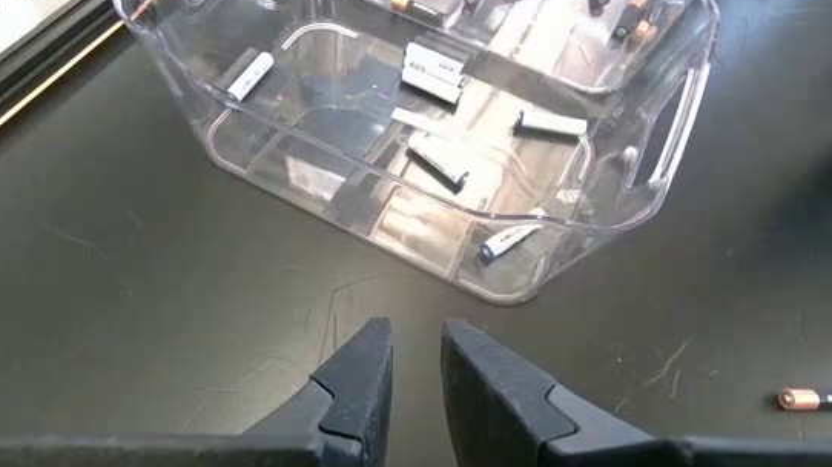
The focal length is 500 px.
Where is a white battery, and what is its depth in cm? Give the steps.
Location: (538, 120)
Endpoints: (518, 117), (586, 126)
Span in the image = √((586 − 518)² + (126 − 117)²) = 69 px
True span ≈ 4.5 cm
Distance = focal length × true span / span in the image = 500 × 4.5 / 69 = 32.6 cm
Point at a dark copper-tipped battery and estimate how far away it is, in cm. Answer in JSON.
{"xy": [797, 398], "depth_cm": 24.6}
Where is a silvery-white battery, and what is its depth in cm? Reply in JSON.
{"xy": [424, 145], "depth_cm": 31.4}
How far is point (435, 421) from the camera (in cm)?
24.4
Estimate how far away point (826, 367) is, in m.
0.261
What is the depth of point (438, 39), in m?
0.353
